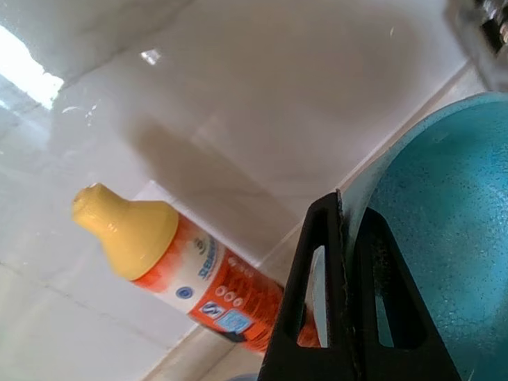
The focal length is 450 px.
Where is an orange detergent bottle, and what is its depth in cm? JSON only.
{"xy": [161, 252], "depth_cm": 29.7}
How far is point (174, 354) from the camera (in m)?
0.51
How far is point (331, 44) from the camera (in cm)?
38.6
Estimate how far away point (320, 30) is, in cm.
37.9
